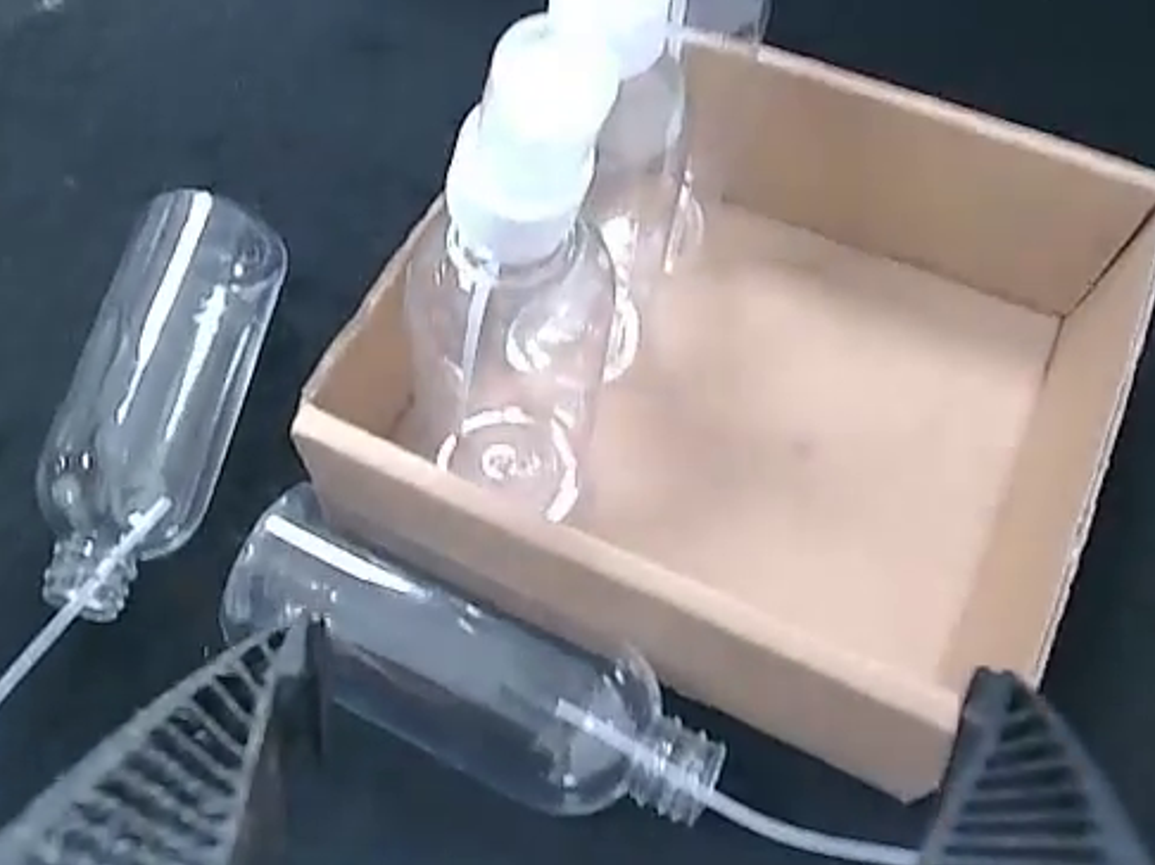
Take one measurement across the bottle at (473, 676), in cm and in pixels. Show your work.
True span ≈ 11.4 cm
Opposite edges: (239, 554), (680, 785)
Span in pixels = √((680 − 239)² + (785 − 554)²) = 498 px
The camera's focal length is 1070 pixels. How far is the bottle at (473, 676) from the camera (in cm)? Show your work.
Depth = focal length × true span / span in pixels = 1070 × 11.4 / 498 = 24.5 cm
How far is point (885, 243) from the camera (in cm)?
30.4
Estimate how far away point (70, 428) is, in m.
0.267
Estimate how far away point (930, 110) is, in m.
0.267
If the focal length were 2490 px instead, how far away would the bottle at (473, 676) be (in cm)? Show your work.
Depth = focal length × true span / span in pixels = 2490 × 11.4 / 498 = 57.0 cm
